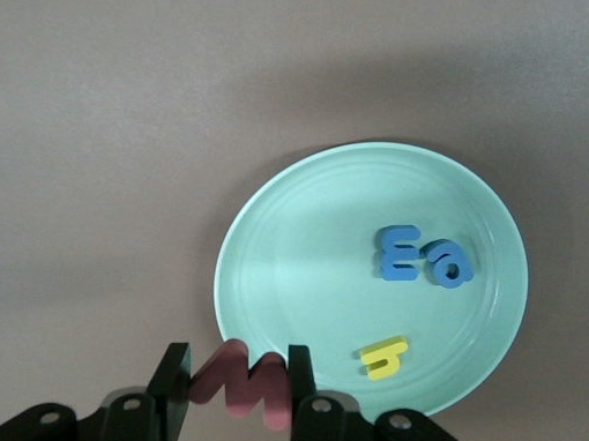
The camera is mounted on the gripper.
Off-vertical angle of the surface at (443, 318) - 83°
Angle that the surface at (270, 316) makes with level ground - 16°
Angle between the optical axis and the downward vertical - 16°
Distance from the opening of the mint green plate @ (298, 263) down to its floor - 2.3 cm
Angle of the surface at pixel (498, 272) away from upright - 43°
